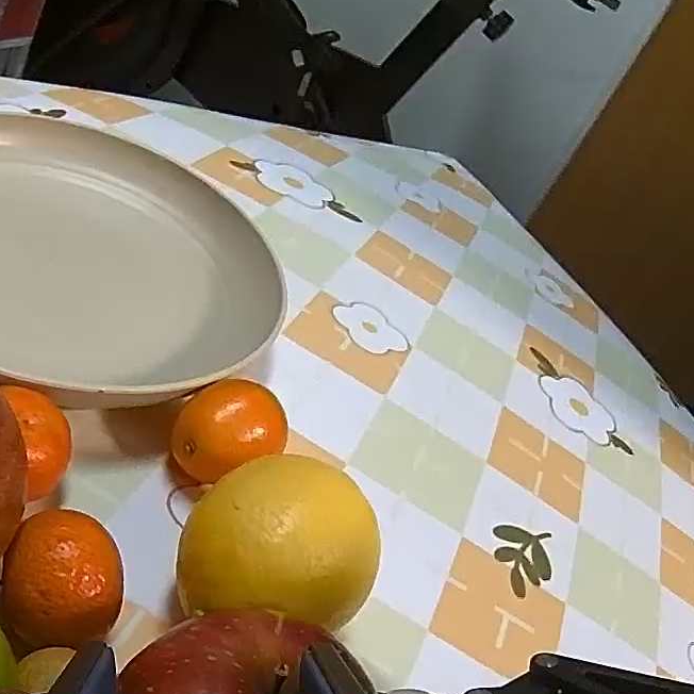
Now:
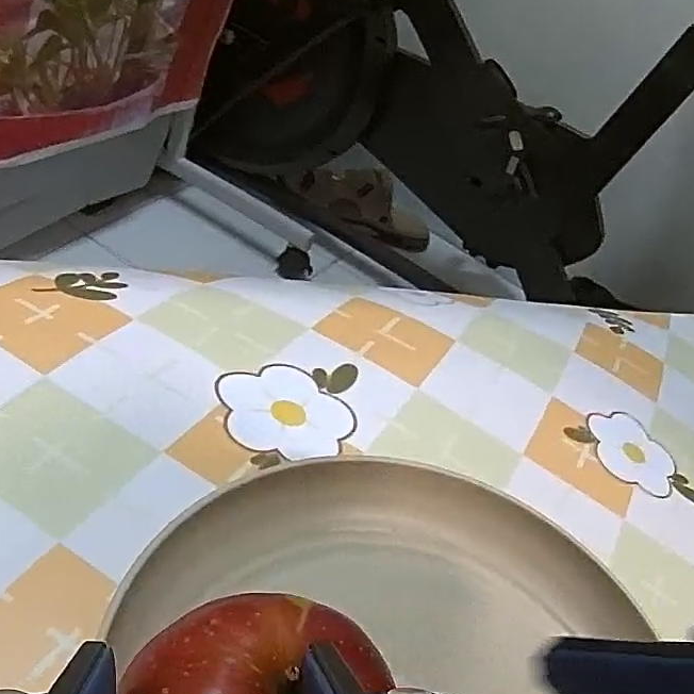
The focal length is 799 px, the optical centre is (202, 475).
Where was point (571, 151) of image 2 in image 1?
[360, 78]
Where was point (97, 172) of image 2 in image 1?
out of view
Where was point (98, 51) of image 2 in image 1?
out of view
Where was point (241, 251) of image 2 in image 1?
hidden
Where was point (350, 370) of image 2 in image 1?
[60, 113]
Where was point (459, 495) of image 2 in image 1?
[106, 145]
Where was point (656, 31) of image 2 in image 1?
out of view
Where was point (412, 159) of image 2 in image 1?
[220, 91]
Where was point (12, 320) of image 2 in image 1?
out of view
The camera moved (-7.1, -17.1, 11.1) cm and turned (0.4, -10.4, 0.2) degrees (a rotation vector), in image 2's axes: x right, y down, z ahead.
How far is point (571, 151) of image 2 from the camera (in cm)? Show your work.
Same point in image 1: (360, 78)
Lens distortion: too large to triangulate
Estimated depth ≈ 96.4 cm
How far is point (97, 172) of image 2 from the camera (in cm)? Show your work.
Same point in image 1: out of view, so can't triangulate
Estimated depth ≈ 113.2 cm
